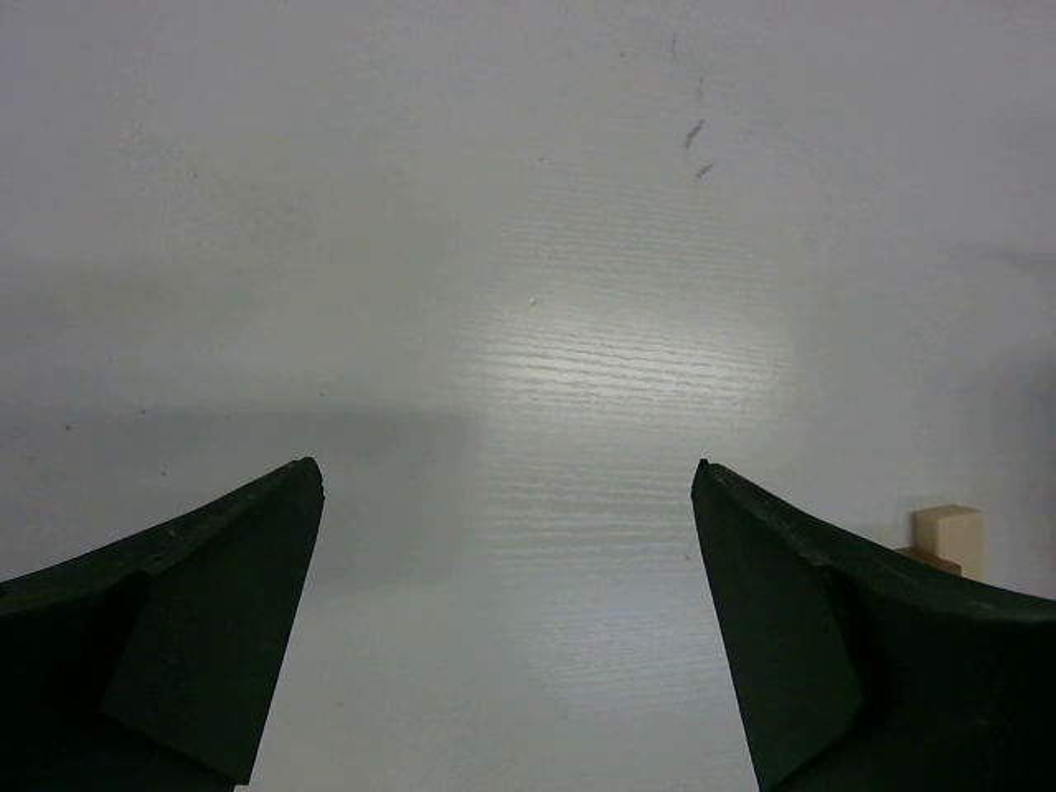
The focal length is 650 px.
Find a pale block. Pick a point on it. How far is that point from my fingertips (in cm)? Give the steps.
Where the fingertips would meet: at (504, 477), depth ≈ 14.9 cm
Pale block: at (947, 532), depth ≈ 32.6 cm
Forward = object depth - fingertip depth = 32.6 - 14.9 = 17.7 cm
Right of the fingertips ≈ 21.7 cm
Down from the fingertips ≈ 5.0 cm
Distance = √(forward² + right² + down²) = √(17.7² + 21.7² + 5.0²) = 28.4 cm
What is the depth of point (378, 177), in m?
0.260
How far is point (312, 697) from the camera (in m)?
0.265
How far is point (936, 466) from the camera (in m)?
0.338
